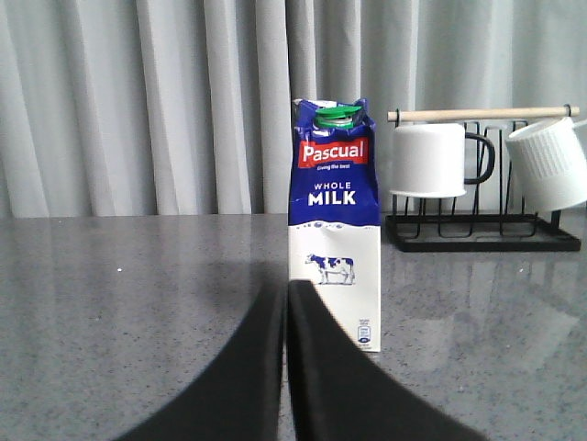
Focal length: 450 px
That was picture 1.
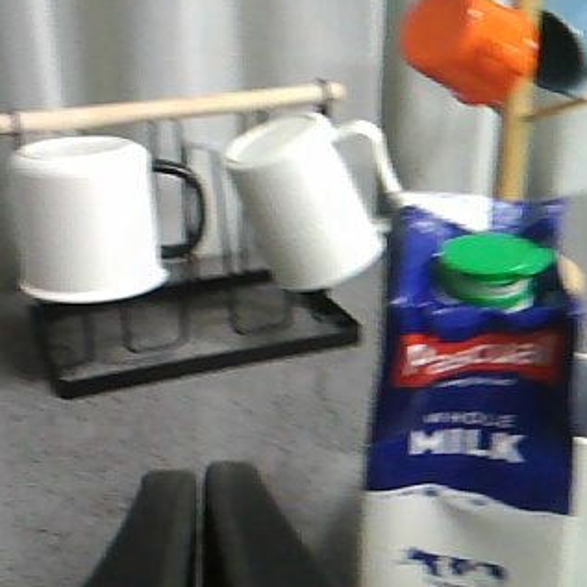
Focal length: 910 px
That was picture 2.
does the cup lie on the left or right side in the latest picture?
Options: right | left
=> left
